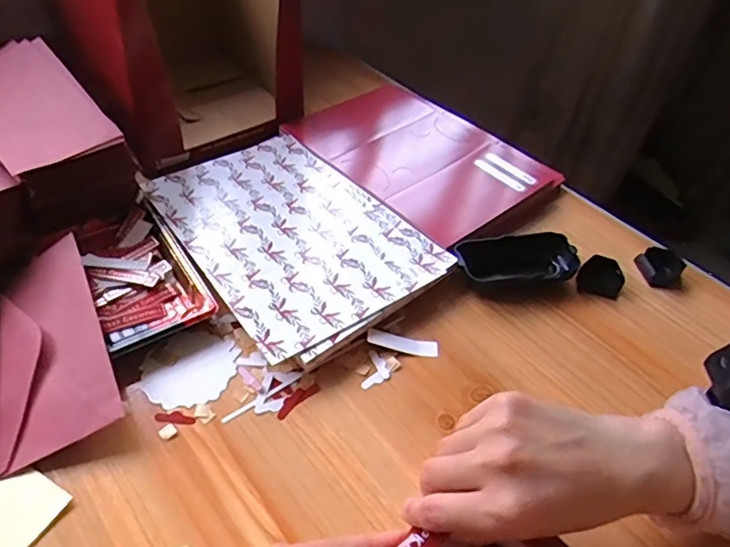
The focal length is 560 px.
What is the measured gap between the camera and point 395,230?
1.719ft

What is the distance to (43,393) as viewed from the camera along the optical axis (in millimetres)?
392

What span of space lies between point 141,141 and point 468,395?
41.6cm

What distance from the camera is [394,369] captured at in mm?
439

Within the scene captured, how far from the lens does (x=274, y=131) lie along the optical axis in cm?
64.4

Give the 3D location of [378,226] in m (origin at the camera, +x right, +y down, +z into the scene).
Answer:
(0.013, -0.045, 0.525)

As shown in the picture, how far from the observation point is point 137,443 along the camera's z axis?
38.4cm

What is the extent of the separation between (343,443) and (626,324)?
272mm

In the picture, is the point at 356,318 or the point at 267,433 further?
the point at 356,318

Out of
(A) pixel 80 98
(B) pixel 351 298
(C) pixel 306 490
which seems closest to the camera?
(C) pixel 306 490

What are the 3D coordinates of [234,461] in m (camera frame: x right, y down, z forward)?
(-0.089, 0.129, 0.381)

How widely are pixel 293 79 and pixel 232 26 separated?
0.564ft

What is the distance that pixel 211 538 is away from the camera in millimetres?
344

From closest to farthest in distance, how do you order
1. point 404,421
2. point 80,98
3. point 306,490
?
point 306,490
point 404,421
point 80,98

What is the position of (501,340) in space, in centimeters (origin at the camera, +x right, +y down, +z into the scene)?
(11.6, 5.7, 46.8)

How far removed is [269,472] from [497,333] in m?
0.219

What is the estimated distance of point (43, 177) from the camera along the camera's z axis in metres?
0.479

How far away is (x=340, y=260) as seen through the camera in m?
0.492

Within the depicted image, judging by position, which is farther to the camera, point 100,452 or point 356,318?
point 356,318

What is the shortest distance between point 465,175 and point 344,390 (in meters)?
0.292

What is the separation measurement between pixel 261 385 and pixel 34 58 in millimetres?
396

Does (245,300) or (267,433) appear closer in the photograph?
(267,433)

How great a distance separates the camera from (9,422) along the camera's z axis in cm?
38.2
